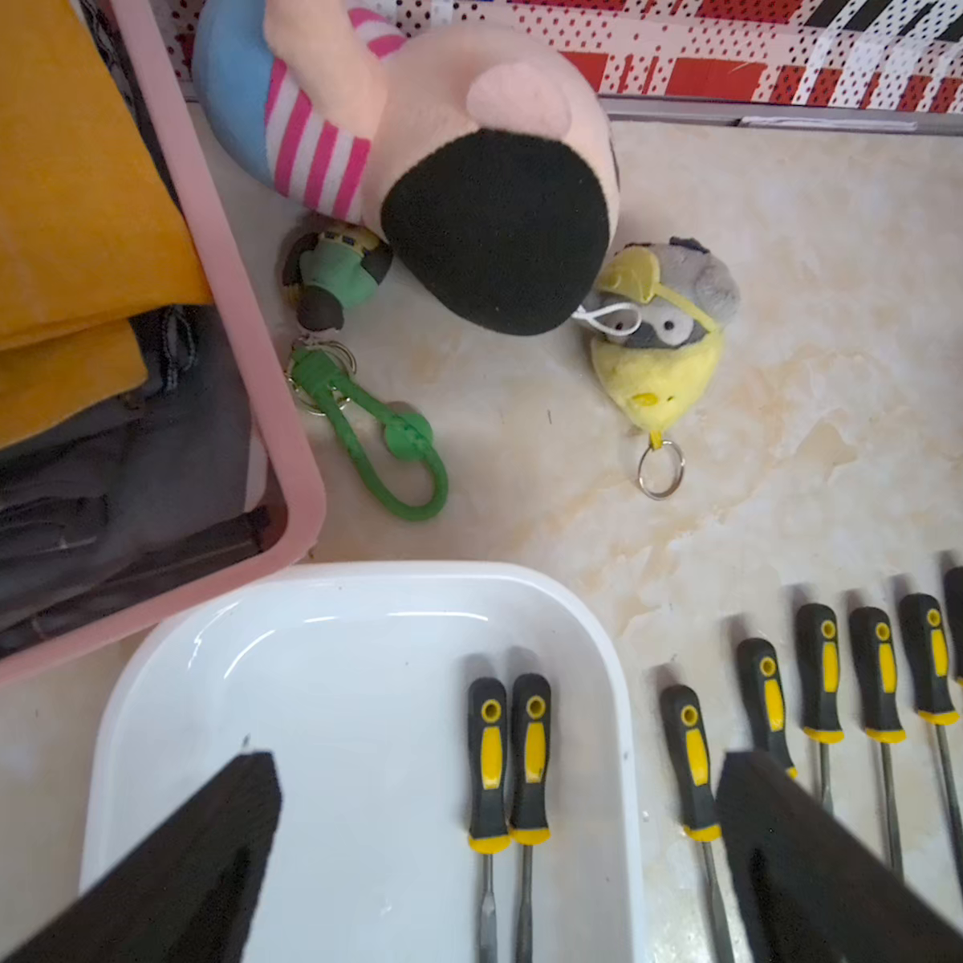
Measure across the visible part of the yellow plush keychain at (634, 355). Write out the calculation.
Real size ≈ 5.7 cm
Opposite edges: (590, 341), (709, 381)
Apparent size = √((709 − 590)² + (381 − 341)²) = 126 px
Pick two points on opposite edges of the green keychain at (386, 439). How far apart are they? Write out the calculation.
Real size ≈ 9.2 cm
Opposite edges: (313, 341), (439, 511)
Apparent size = √((439 − 313)² + (511 − 341)²) = 212 px
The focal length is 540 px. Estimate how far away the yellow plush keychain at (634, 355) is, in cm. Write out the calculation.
Depth = focal length × real size / apparent size = 540 × 5.7 / 126 = 24.4 cm
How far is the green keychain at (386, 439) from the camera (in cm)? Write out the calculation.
Depth = focal length × real size / apparent size = 540 × 9.2 / 212 = 23.4 cm
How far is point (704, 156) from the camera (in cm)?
33.0
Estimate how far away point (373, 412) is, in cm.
24.6
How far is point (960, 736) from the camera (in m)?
0.294
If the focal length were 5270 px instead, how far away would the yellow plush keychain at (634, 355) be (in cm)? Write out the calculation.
Depth = focal length × real size / apparent size = 5270 × 5.7 / 126 = 238.4 cm
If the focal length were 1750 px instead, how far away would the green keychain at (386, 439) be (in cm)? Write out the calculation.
Depth = focal length × real size / apparent size = 1750 × 9.2 / 212 = 75.9 cm
